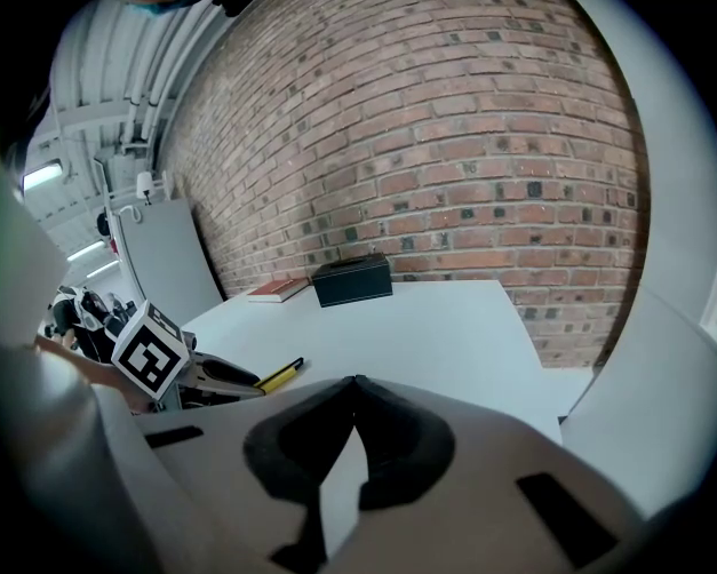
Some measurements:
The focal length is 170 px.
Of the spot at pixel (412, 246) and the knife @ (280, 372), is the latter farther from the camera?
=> no
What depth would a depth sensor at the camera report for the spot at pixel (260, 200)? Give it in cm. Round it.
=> 64 cm
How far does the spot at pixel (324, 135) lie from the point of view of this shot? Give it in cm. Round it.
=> 43 cm
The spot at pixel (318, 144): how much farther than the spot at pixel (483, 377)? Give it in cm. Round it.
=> 28 cm
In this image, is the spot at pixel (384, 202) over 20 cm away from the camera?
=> yes
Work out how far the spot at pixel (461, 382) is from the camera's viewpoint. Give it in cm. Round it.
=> 18 cm
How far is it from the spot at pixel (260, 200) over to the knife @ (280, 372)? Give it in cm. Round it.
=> 71 cm
